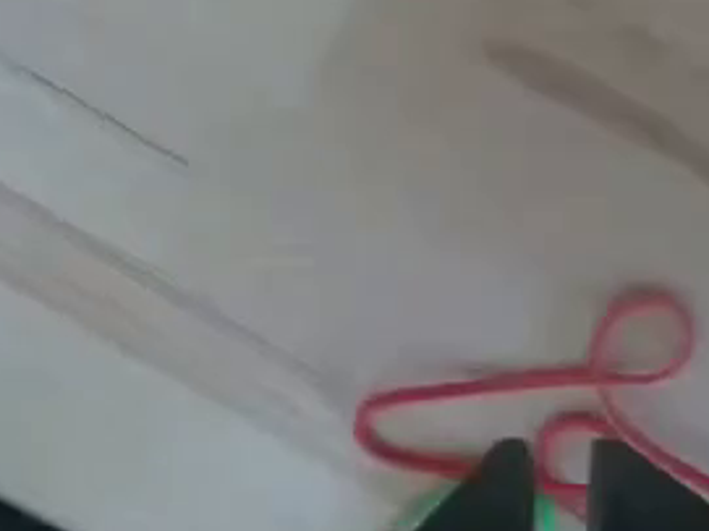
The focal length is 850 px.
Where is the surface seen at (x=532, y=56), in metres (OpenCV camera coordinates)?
(0.031, -0.036, 0.145)

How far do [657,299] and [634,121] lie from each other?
35mm

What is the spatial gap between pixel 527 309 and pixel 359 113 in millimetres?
50

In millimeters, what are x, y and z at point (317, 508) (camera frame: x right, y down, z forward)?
(-8, 59, 205)

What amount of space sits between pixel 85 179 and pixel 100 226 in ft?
0.03

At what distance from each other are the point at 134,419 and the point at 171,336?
2.8 centimetres

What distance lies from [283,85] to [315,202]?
23 millimetres

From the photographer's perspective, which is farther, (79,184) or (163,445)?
(163,445)

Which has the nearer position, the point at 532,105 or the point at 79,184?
the point at 532,105

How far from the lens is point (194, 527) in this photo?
0.715ft

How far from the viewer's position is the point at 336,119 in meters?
0.16

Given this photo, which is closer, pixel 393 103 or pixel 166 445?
pixel 393 103

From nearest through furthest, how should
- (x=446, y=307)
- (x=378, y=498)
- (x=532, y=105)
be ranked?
1. (x=532, y=105)
2. (x=446, y=307)
3. (x=378, y=498)

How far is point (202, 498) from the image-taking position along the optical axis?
0.698 ft

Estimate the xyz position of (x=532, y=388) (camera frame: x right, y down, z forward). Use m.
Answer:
(0.037, 0.026, 0.174)

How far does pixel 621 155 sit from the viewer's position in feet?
0.48

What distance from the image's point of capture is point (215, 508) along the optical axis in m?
0.21

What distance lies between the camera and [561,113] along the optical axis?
14.7 centimetres

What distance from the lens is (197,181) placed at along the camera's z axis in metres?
0.17

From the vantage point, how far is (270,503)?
0.681ft

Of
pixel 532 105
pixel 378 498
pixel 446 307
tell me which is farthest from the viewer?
pixel 378 498

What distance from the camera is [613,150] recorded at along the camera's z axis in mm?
148

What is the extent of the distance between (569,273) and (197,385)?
0.289ft
